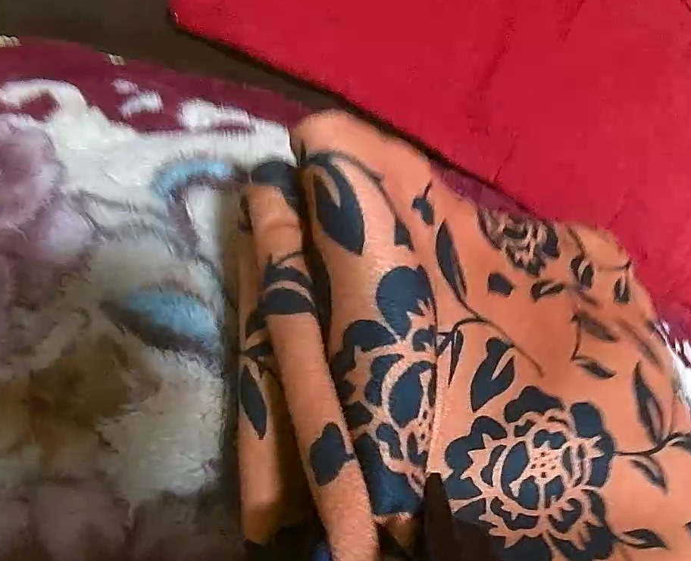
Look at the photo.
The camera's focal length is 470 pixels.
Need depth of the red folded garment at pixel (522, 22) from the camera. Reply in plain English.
The red folded garment at pixel (522, 22) appears at a camera distance of 321 millimetres.
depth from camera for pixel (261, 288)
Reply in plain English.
Along the camera's viewing axis, pixel (261, 288) is 127 millimetres out.
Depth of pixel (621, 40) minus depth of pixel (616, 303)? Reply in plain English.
With pixel (616, 303) set to zero depth, pixel (621, 40) sits at 131 millimetres.
